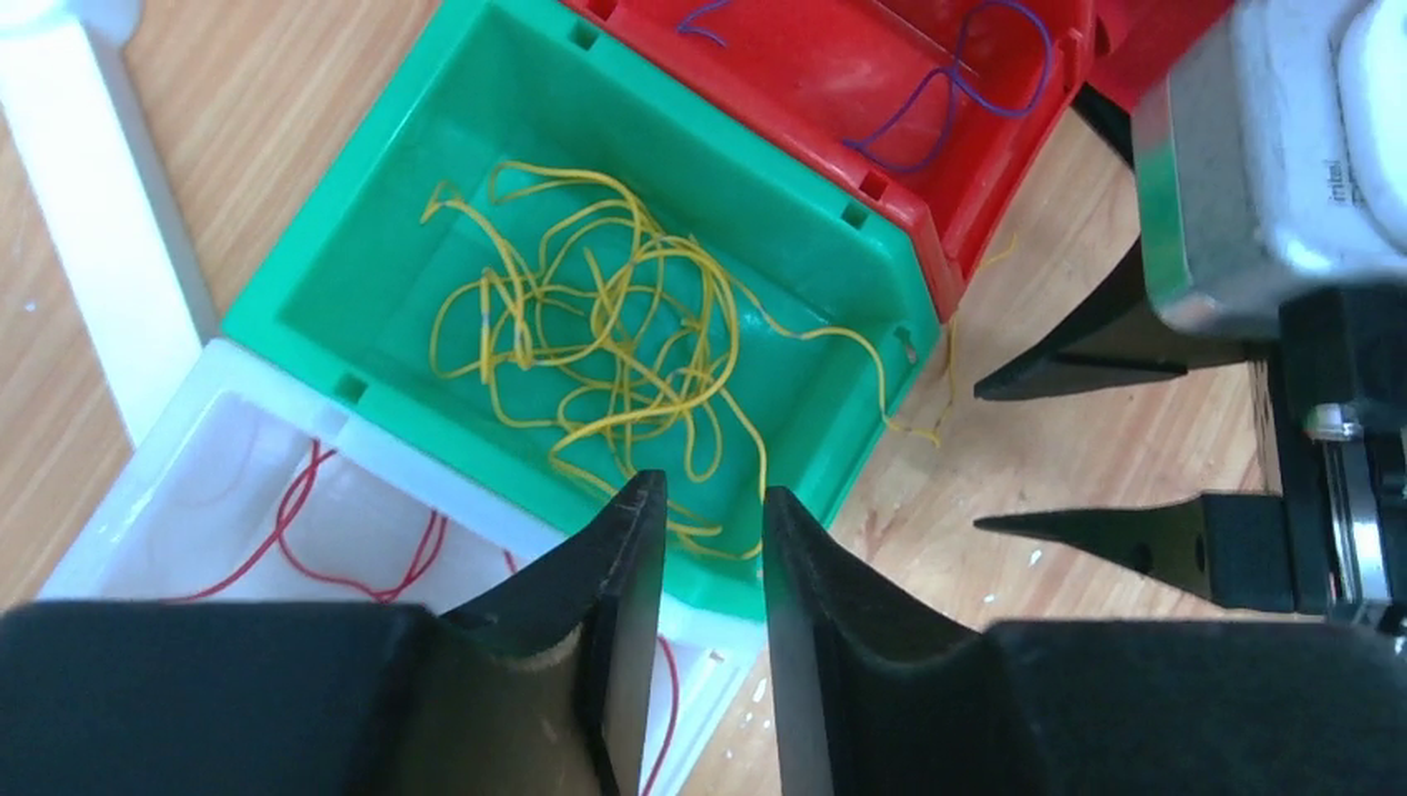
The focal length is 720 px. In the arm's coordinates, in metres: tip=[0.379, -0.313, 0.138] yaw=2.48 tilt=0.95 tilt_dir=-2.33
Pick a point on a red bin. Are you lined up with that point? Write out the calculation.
Red bin: at (813, 67)
Going straight down, the gripper lands at: (673, 475)
Offset right in the image ~ 0.051 m
Offset up in the image ~ 0.161 m
Image right, in the arm's axes = (cos(yaw), sin(yaw)) = (cos(2.48), sin(2.48)) = (-0.789, 0.614)
Image up, in the arm's axes = (-sin(yaw), cos(yaw)) = (-0.614, -0.789)
Move = offset right * image right + offset up * image up = 0.051 * (-0.789, 0.614) + 0.161 * (-0.614, -0.789) = (-0.139, -0.096) m
Goal = tip + move = (0.379, -0.313) + (-0.139, -0.096) = (0.240, -0.409) m
Length of the move = sqrt((-0.139)**2 + (-0.096)**2) = 0.169 m
Lined up (within 0.02 m)? 0.169 >= 0.02, so no
